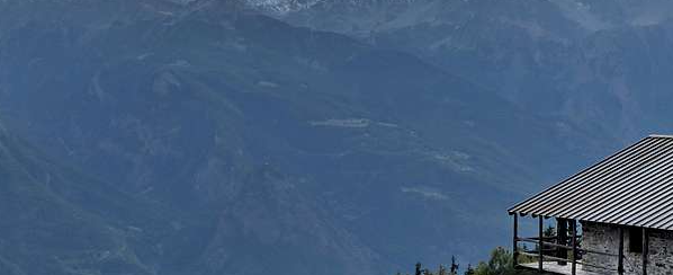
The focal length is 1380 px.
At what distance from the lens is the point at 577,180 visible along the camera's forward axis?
52564 mm

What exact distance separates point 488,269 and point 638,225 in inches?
1321

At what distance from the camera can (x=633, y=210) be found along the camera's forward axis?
154ft

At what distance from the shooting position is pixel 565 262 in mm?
51704

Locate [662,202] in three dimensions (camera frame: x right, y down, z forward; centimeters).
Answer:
(1110, 221, 4648)

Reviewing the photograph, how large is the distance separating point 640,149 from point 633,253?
306 inches

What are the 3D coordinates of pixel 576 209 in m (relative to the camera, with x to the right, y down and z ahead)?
(8.67, 2.58, 49.39)

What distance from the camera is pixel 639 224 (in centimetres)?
4526

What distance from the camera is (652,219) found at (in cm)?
4527

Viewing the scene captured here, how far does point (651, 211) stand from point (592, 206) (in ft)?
10.8

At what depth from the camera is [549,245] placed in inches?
2031

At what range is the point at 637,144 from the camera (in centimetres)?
5433

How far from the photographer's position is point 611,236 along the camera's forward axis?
48.2m

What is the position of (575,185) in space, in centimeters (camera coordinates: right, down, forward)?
(911, 183, 5211)

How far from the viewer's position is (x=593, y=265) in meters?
49.3
